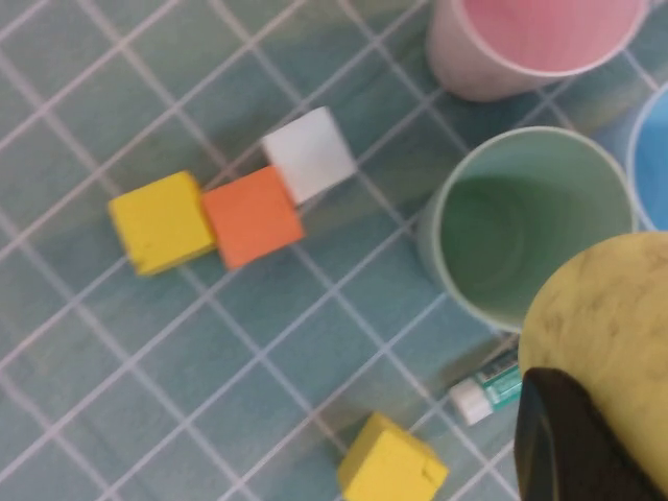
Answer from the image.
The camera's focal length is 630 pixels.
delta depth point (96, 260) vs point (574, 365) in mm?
199
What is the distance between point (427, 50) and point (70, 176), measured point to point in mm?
185
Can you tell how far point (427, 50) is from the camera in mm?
318
